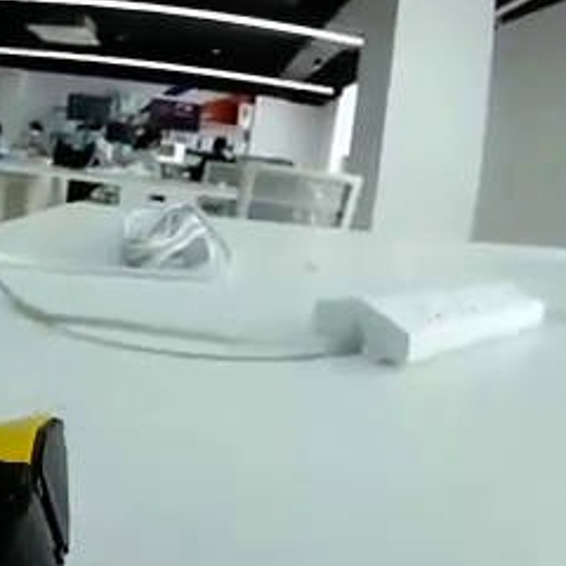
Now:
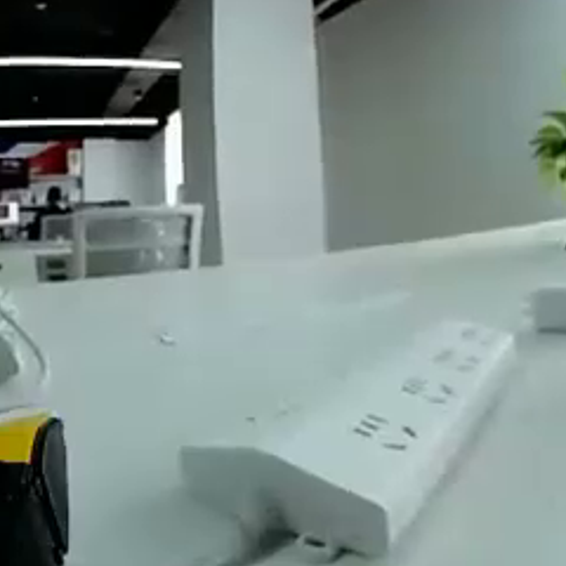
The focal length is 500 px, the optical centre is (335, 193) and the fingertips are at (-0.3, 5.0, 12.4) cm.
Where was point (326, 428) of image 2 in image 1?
[395, 300]
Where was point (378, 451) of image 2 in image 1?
[418, 314]
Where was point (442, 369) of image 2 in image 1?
[478, 300]
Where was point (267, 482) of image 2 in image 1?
[359, 318]
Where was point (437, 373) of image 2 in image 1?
[473, 301]
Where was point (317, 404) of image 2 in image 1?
[395, 293]
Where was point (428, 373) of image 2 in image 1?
[467, 299]
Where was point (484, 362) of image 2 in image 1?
[510, 304]
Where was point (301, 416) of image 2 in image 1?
[388, 294]
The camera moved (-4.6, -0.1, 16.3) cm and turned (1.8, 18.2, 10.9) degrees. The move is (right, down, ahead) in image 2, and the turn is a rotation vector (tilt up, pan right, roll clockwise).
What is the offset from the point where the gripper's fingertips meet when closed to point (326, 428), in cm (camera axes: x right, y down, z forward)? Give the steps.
Match in image 1: (395, 300)
Lens distortion: too large to triangulate
Depth ≈ 17.6 cm
Right of the camera ≈ -0.3 cm
Down from the camera ≈ 9.0 cm
Offset = (right, down, depth) - fingertips = (-0.3, 9.0, 17.6) - (-0.3, 5.0, 12.4) = (0.0, 4.0, 5.2) cm
Is that point where the fingertips would close? no
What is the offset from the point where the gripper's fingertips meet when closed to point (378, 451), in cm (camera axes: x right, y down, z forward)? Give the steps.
Match in image 1: (418, 314)
Lens distortion: too large to triangulate
Depth ≈ 16.0 cm
Right of the camera ≈ 1.5 cm
Down from the camera ≈ 9.1 cm
Offset = (right, down, depth) - fingertips = (1.5, 9.1, 16.0) - (-0.3, 5.0, 12.4) = (1.8, 4.1, 3.6) cm
Is that point where the fingertips would close? no
